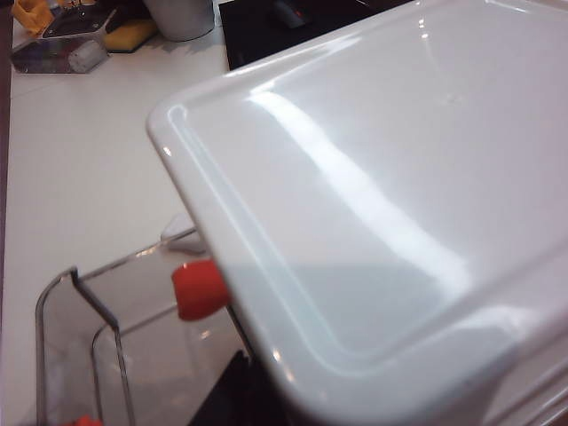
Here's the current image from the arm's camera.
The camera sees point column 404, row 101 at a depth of 4.9 inches.
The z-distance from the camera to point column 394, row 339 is 2.8 inches.
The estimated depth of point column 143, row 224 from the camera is 18.4 inches.
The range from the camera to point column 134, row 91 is 28.1 inches.
